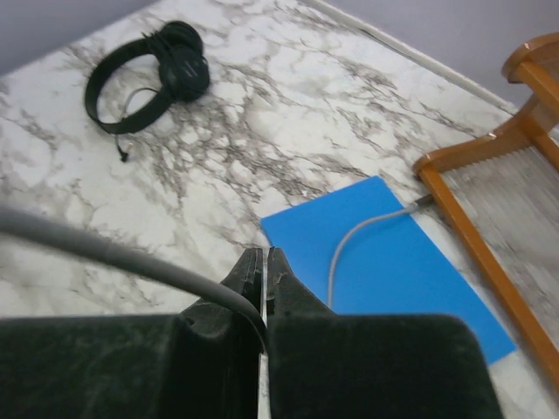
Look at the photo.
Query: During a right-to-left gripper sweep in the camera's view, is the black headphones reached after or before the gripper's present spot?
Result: After.
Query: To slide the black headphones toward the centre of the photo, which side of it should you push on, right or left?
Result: Left.
